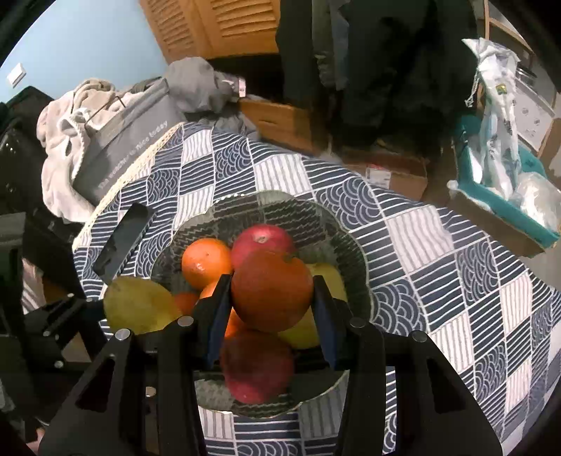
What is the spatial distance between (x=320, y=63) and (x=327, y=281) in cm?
48.3

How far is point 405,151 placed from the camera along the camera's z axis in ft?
1.92

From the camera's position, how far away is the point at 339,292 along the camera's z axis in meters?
0.17

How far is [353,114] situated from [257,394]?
0.51 meters

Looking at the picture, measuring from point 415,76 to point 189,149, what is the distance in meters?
0.54

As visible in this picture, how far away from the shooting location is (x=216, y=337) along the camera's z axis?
0.08 m

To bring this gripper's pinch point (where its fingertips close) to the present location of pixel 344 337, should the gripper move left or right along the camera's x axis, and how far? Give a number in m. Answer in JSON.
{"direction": "right", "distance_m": 0.026}

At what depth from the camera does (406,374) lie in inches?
2.01

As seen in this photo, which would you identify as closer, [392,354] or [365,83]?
[392,354]

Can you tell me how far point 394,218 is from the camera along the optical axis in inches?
8.95

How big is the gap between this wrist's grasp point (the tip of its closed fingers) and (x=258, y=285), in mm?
32

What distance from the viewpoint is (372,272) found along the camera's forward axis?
0.717 ft

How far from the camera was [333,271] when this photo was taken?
0.19 m

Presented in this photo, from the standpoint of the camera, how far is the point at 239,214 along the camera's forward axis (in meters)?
0.30

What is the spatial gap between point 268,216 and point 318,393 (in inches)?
8.72

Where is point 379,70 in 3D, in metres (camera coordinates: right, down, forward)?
(0.212, -0.307, 0.302)

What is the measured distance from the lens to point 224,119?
0.75 m

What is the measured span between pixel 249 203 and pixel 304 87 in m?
0.38

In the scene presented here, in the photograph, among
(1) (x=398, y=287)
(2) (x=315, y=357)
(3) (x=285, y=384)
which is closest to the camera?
(3) (x=285, y=384)

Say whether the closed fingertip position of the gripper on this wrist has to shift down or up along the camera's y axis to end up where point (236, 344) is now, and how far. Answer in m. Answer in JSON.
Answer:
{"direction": "down", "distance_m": 0.057}

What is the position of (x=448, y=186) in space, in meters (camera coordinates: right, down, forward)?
(0.355, -0.082, 0.320)

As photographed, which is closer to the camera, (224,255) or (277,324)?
(277,324)

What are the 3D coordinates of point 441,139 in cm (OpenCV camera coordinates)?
(44.4, -23.0, 40.1)

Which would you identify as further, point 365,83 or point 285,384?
point 365,83

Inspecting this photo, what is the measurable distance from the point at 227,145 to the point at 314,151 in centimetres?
50.2

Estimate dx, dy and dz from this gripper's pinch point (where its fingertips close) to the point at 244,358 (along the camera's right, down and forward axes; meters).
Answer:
(-0.021, 0.064, 0.013)

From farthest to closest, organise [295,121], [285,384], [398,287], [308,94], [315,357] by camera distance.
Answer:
[295,121] > [308,94] > [398,287] > [315,357] > [285,384]
